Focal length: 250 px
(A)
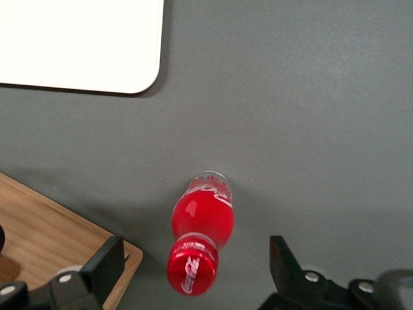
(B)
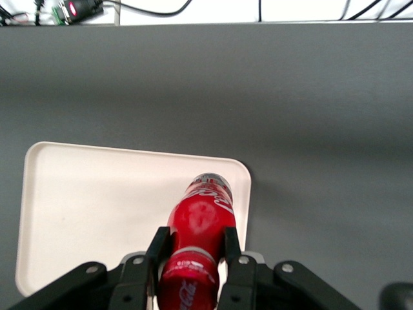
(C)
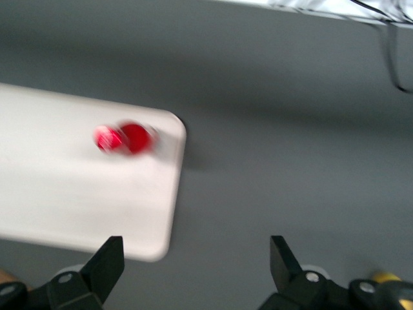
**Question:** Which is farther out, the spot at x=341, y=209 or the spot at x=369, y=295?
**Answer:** the spot at x=341, y=209

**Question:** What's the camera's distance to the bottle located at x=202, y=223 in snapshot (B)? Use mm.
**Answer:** 145 mm

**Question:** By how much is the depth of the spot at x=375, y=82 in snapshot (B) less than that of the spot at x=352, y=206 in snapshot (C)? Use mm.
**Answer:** 108 mm

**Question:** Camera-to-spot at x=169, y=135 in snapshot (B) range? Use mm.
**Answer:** 394 mm

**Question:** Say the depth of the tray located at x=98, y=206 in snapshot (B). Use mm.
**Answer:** 407 mm

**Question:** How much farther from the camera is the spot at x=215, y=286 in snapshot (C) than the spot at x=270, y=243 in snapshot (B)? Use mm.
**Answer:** 89 mm

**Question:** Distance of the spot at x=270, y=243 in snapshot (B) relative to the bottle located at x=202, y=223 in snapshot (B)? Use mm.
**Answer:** 272 mm

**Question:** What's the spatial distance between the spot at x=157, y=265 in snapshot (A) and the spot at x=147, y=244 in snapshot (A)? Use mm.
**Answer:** 30 mm

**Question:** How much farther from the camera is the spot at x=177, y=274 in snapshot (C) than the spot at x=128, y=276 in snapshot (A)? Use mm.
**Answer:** 185 mm

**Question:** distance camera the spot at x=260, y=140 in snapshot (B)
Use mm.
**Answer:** 380 mm

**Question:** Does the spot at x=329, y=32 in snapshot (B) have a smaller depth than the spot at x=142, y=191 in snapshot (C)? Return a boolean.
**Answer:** true

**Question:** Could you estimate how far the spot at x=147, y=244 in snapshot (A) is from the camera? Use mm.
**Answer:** 324 mm

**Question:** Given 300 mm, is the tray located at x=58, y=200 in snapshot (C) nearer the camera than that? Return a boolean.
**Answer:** false

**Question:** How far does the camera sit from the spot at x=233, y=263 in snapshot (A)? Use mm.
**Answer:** 322 mm

